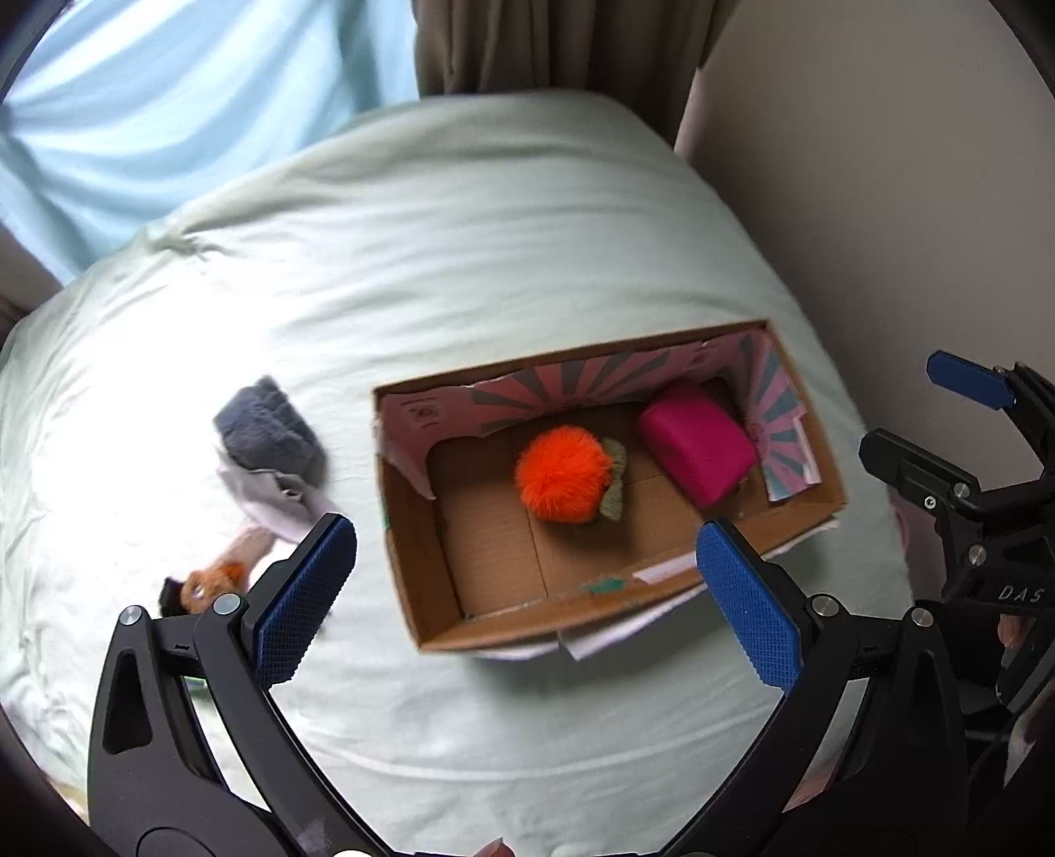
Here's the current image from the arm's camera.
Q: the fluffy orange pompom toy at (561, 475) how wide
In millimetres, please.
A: 65mm
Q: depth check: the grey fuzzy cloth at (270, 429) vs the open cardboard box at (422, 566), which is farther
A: the grey fuzzy cloth
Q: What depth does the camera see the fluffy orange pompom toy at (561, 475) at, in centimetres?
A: 25.3cm
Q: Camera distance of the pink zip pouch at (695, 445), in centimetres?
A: 26.9cm
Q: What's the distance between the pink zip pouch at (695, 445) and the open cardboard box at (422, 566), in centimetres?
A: 19.7cm
